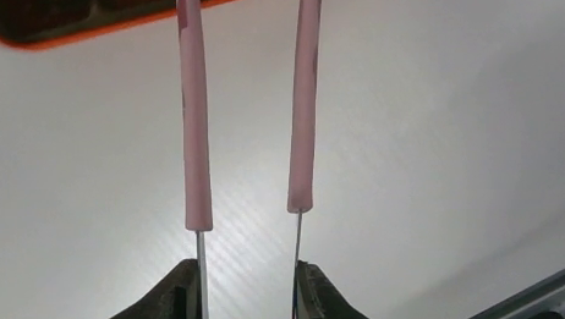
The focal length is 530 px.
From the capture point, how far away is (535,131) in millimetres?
290

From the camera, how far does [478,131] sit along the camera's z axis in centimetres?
29.0

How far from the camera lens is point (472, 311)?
33.6 cm

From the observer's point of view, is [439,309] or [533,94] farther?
[439,309]

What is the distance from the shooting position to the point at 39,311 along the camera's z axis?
0.338 metres

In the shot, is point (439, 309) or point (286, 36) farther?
point (439, 309)

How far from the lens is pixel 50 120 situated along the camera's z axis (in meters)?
0.289

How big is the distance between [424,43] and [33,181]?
0.228 m

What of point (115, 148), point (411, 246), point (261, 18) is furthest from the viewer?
point (411, 246)

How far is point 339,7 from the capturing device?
0.267 meters

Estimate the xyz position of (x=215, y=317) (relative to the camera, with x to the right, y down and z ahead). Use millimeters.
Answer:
(-44, 103, 339)

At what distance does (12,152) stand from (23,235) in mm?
55

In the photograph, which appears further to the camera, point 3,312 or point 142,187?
point 3,312

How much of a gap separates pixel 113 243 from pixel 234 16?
15.3cm

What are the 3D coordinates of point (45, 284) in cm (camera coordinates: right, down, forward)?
(-15.2, 8.0, 33.0)

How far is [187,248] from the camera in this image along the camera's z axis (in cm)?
32.0

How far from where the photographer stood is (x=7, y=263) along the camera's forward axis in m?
0.324

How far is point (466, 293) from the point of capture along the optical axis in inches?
13.02

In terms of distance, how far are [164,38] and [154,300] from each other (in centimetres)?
19.1

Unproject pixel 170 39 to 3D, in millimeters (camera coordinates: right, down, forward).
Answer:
(-57, -60, 273)

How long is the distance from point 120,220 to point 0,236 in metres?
0.077

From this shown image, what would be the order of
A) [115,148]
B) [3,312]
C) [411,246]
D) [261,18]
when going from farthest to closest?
[3,312]
[411,246]
[115,148]
[261,18]

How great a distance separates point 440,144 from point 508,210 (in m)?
0.060
